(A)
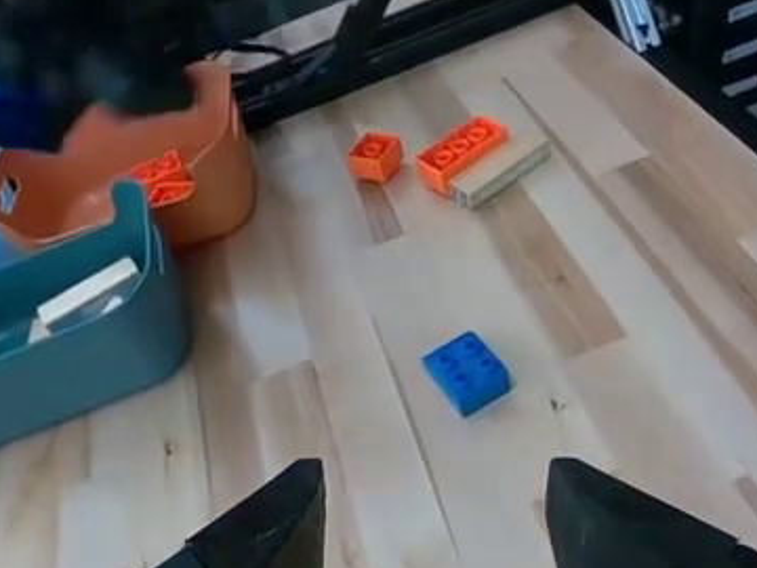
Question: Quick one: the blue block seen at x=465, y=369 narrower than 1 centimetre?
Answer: No.

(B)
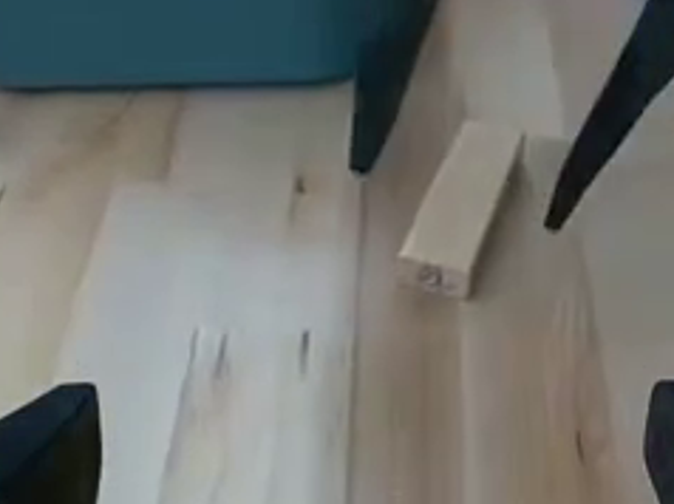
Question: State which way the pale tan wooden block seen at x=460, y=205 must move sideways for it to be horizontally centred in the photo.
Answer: Left.

